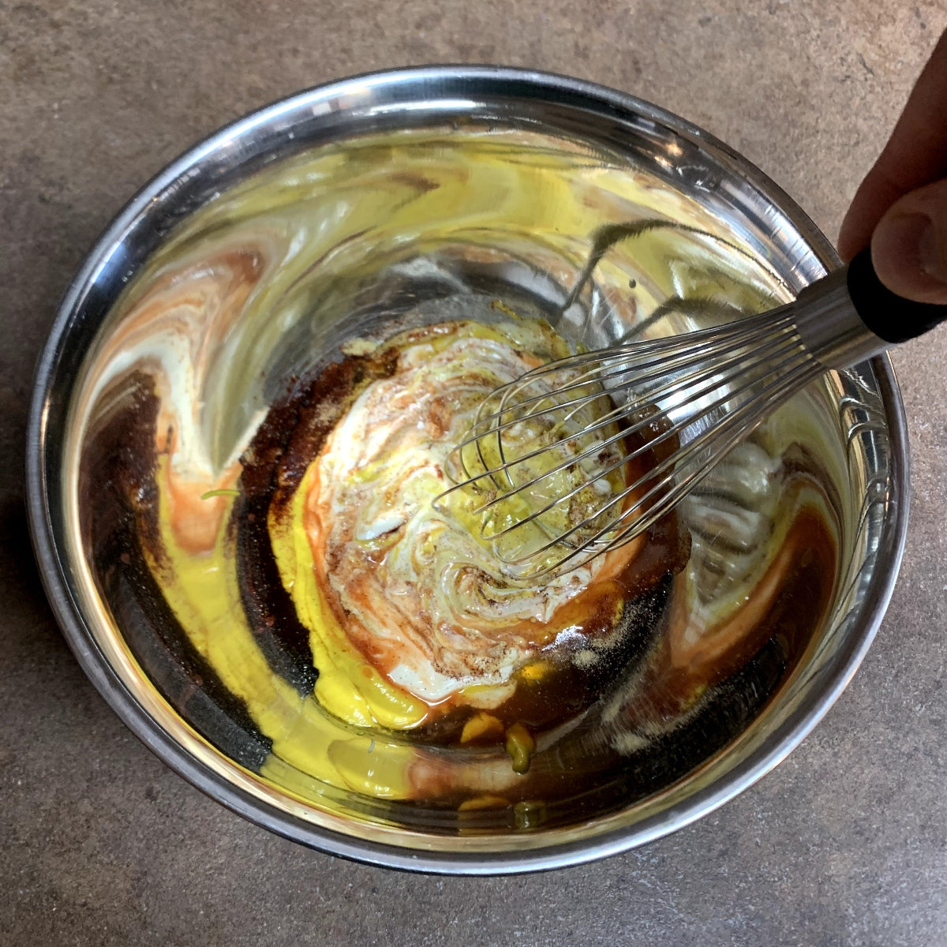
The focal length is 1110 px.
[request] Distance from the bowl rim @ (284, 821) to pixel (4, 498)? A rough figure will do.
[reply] 15 cm.
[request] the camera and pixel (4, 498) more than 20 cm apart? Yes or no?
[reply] Yes.
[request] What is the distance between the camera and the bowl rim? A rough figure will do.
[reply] 28 cm.
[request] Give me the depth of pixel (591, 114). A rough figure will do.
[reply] 32 cm.
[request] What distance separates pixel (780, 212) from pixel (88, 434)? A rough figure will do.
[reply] 20 cm.
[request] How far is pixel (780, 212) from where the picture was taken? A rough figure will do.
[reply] 32 cm.
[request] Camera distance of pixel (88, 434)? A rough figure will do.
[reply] 30 cm.
